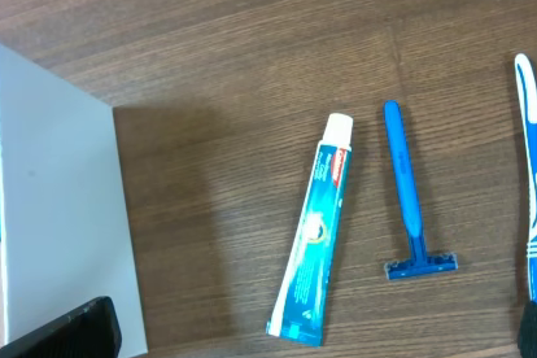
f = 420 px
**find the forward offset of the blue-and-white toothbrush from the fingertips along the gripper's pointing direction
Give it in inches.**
7.5 in forward.

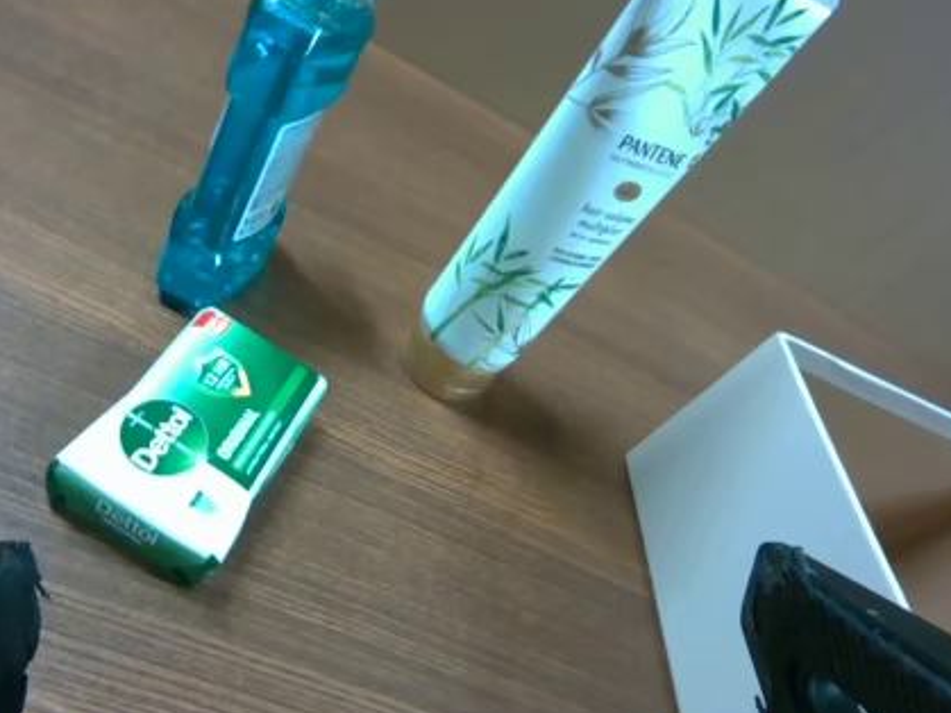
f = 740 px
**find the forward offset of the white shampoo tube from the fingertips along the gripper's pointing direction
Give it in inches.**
7.1 in forward.

